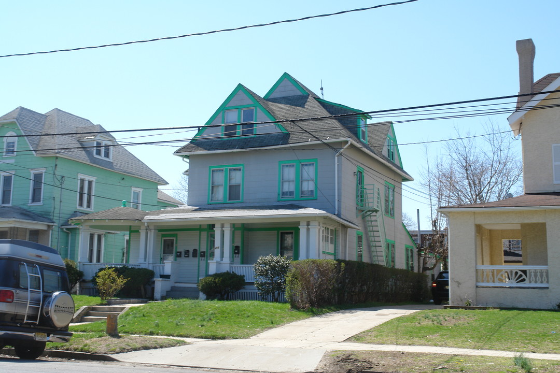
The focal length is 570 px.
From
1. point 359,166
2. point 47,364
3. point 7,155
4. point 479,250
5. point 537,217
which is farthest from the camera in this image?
point 7,155

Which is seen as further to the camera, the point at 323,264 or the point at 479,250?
the point at 479,250

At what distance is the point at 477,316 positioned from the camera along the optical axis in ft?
51.8

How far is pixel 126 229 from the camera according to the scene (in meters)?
28.4

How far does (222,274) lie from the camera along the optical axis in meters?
22.5

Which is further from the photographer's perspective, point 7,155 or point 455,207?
point 7,155

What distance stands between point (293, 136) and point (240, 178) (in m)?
3.27

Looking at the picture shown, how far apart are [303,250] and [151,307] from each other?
642cm

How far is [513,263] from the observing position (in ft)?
130

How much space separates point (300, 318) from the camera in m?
17.2

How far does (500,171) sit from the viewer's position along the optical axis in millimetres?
35625

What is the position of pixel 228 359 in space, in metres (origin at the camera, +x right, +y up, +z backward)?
(-1.06, -3.58, -11.87)

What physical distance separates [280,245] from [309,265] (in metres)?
7.10

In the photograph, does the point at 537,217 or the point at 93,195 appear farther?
the point at 93,195

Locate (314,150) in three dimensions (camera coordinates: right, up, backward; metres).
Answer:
(1.52, 1.59, -25.34)

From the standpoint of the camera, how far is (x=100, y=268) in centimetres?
2489

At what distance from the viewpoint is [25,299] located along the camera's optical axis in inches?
455

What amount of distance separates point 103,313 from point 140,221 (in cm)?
708

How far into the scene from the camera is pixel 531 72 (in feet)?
69.8

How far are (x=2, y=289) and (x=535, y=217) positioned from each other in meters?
15.4

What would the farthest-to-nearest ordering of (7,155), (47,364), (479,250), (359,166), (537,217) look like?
1. (7,155)
2. (359,166)
3. (479,250)
4. (537,217)
5. (47,364)

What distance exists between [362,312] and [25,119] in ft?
80.9

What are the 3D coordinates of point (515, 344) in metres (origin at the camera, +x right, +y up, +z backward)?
(5.03, -3.38, -12.28)
